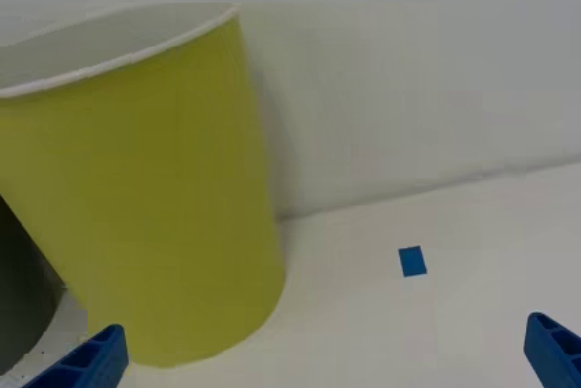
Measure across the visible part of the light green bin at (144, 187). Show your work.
True size ≈ 28.5 cm
Edge pixels: (109, 14), (163, 366)
Size in pixels = √((163 − 109)² + (366 − 14)²) = 356 px
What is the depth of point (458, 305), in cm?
40.0
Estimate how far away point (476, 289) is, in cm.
40.9
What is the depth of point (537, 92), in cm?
50.7
